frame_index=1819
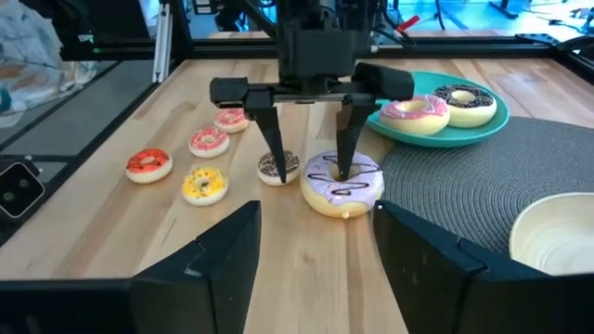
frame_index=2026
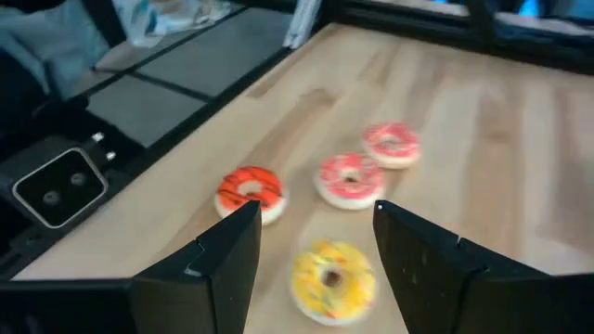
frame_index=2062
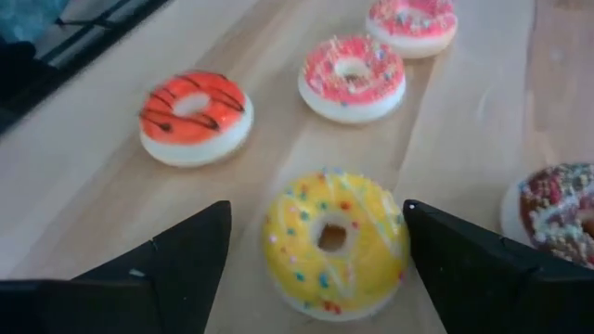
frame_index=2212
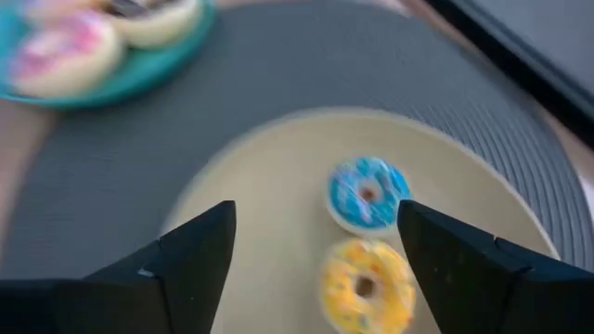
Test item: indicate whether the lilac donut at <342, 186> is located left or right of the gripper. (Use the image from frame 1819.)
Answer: right
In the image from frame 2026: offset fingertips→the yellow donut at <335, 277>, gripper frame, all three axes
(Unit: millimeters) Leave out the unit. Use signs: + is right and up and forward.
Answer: (12, -65, 43)
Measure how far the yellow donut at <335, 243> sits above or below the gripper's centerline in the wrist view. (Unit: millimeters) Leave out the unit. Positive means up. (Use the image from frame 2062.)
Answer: -2
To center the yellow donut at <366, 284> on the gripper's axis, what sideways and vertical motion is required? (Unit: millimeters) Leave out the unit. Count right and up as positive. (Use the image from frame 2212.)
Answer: (26, -56)
